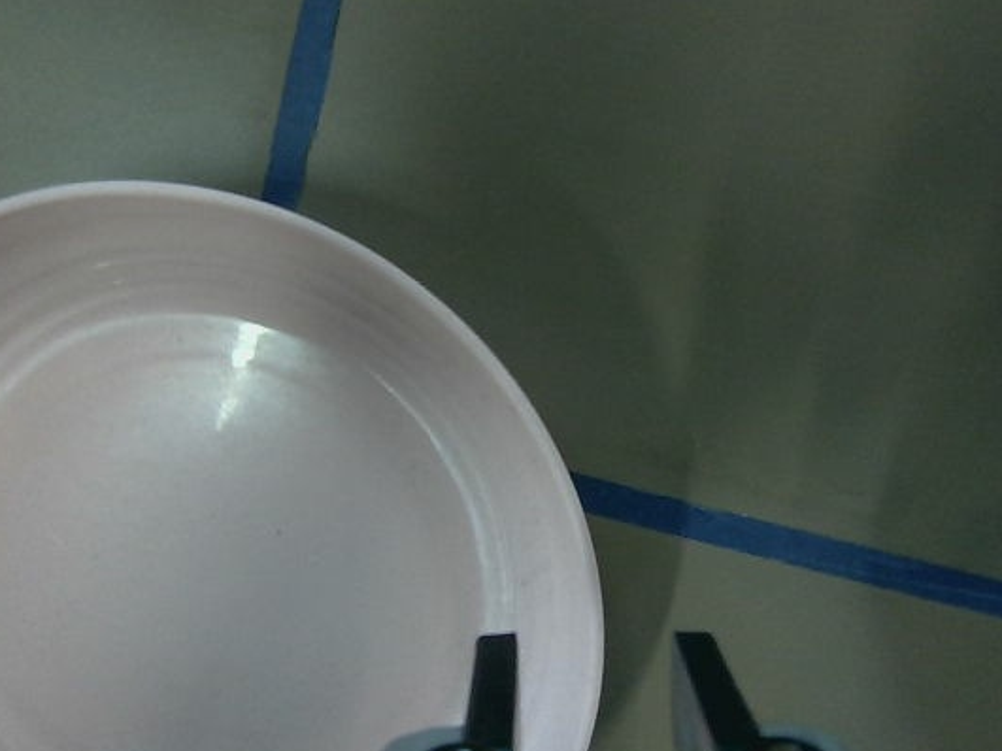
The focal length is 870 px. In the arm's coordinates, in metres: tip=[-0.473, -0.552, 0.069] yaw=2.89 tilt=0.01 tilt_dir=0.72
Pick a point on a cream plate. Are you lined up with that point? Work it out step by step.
Cream plate: at (238, 489)
Going straight down, the gripper lands at: (581, 595)
Error right in the image ≈ -0.087 m
Error up in the image ≈ 0.022 m
Image right, in the arm's axes = (cos(yaw), sin(yaw)) = (cos(2.89), sin(2.89)) = (-0.969, 0.249)
Image up, in the arm's axes = (-sin(yaw), cos(yaw)) = (-0.249, -0.969)
Move = error right * image right + error up * image up = -0.087 * (-0.969, 0.249) + 0.022 * (-0.249, -0.969) = (0.079, -0.043) m
Target = tip + move = (-0.473, -0.552) + (0.079, -0.043) = (-0.394, -0.595) m
Length of the move = sqrt(0.079^2 + (-0.043)^2) = 0.090 m
Lined up (within 0.02 m)? 0.090 >= 0.02, so no
